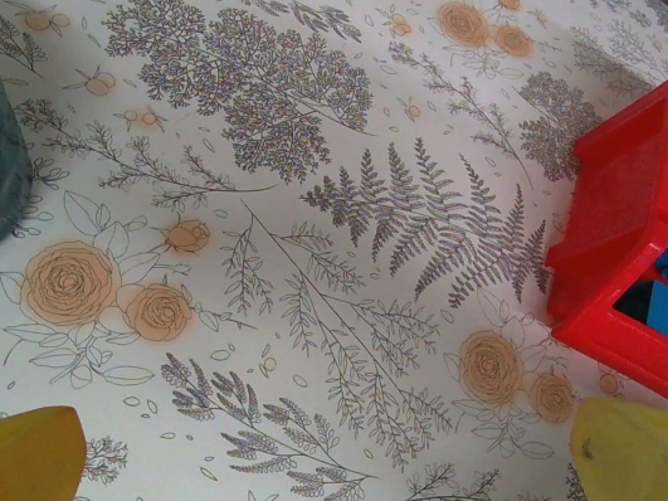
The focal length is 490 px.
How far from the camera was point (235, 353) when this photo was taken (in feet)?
0.754

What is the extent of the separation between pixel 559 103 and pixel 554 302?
0.155m

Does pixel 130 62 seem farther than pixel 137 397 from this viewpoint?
Yes

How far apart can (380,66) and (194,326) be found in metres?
0.200

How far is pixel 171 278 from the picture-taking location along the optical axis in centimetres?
23.1

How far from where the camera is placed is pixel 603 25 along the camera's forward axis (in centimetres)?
40.3

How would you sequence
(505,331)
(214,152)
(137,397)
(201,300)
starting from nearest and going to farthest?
(137,397), (201,300), (214,152), (505,331)

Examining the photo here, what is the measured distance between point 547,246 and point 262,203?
0.181 metres

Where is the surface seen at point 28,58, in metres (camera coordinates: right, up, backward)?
(-0.156, 0.098, -0.242)

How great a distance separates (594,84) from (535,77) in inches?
2.18

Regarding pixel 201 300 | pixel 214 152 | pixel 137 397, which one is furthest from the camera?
pixel 214 152

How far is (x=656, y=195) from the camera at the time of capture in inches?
9.42

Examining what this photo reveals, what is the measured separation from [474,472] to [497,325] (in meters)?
0.079

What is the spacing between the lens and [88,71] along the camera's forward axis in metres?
0.250

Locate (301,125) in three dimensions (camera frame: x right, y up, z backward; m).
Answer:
(-0.019, 0.072, -0.281)

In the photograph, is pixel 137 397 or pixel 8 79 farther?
pixel 8 79

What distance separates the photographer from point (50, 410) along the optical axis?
3.37 inches

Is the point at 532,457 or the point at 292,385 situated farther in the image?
the point at 532,457

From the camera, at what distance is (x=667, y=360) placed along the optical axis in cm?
25.8

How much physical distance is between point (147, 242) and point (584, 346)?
228 mm

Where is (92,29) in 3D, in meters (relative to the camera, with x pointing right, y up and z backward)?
(-0.131, 0.120, -0.258)

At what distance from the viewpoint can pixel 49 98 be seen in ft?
0.783

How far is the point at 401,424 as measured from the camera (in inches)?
9.63
